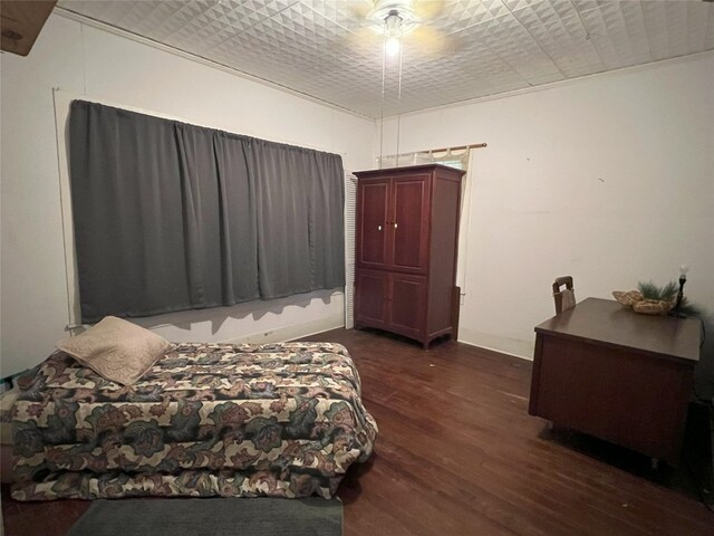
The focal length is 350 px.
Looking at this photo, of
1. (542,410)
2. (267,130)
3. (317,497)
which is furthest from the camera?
(267,130)

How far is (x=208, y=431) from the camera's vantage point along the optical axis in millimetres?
1723

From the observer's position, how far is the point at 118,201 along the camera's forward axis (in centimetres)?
253

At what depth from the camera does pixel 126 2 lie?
215cm

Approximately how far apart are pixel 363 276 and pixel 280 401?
2.54 metres

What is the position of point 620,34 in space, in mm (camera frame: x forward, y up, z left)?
(2354, 1590, -1795)

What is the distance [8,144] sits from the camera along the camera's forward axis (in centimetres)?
214

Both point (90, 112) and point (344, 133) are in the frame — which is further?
point (344, 133)

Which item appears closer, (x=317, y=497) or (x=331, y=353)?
(x=317, y=497)

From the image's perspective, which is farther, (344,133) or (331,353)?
(344,133)

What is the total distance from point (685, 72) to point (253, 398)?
149 inches

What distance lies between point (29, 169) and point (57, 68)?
2.29 feet

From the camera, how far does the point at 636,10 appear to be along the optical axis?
2094 millimetres

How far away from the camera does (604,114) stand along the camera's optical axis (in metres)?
2.97

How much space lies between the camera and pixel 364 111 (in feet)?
13.8

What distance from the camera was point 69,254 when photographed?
2420 millimetres

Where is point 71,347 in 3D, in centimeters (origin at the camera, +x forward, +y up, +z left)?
(187, -43, 154)

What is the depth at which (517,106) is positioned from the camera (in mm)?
3424

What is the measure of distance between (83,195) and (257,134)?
5.07ft

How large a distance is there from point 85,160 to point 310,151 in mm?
1992

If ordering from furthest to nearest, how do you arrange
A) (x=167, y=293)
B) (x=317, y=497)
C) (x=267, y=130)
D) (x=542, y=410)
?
(x=267, y=130) > (x=167, y=293) > (x=542, y=410) > (x=317, y=497)

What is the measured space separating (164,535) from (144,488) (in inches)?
11.9

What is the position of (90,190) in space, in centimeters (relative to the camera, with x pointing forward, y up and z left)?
(242, 54, 186)
